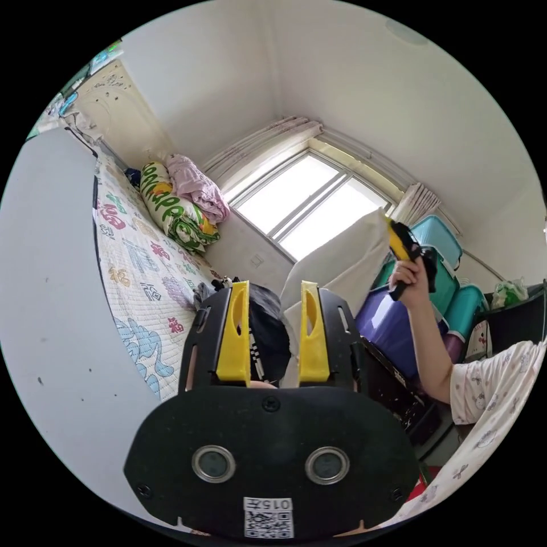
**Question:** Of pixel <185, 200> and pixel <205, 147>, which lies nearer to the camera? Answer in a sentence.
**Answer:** Pixel <185, 200> is nearer.

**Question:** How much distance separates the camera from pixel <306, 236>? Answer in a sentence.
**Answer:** It's about 2.69 m away.

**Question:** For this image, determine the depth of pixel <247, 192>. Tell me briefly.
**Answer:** About 2.92 m.

